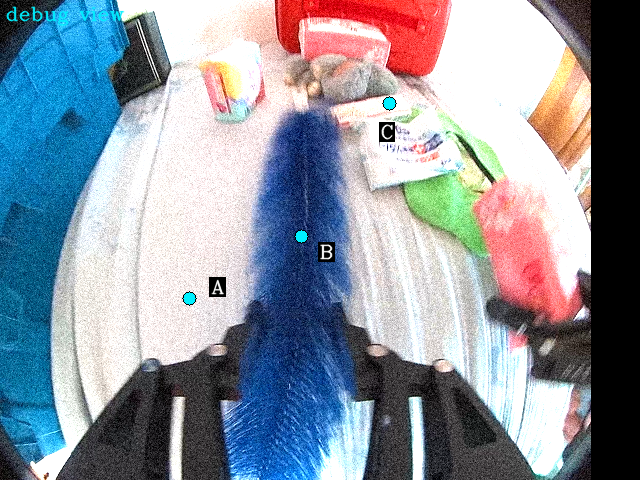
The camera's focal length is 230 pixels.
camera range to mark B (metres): 0.13
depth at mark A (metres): 0.15
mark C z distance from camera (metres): 0.19
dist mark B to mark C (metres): 0.19
